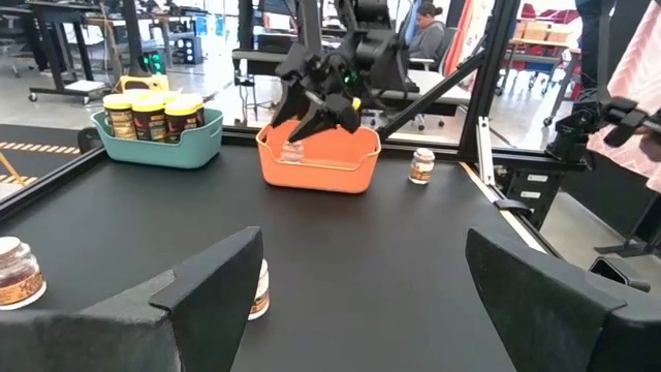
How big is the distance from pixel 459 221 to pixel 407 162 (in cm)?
23.4

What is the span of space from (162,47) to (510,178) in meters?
4.79

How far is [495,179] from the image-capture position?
2.517 feet

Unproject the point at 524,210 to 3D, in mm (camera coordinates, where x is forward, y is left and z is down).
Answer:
(566, -325, 36)

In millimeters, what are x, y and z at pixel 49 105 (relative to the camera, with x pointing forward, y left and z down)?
(3460, 2972, -871)

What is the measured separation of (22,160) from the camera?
7.740ft

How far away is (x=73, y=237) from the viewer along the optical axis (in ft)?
1.35

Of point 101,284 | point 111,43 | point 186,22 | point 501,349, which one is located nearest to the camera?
point 501,349

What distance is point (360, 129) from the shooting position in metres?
0.64

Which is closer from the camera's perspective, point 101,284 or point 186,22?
point 101,284

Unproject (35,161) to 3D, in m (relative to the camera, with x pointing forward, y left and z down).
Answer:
(2.359, 2.122, -0.196)

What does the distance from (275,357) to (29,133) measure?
3.57 m

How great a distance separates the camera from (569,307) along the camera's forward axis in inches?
2.60

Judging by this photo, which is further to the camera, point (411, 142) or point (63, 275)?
point (411, 142)

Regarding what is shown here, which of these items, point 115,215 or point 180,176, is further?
point 180,176

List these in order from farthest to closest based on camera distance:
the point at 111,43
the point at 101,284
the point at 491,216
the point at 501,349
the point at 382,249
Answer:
1. the point at 111,43
2. the point at 491,216
3. the point at 382,249
4. the point at 101,284
5. the point at 501,349

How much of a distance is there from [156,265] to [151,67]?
421.9cm

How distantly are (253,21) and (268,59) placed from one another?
0.450 feet

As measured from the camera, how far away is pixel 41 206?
0.46 metres

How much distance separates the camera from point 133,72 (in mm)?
3660

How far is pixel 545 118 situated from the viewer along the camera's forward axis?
411.9cm

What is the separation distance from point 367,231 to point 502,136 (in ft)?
11.38

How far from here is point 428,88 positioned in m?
1.11
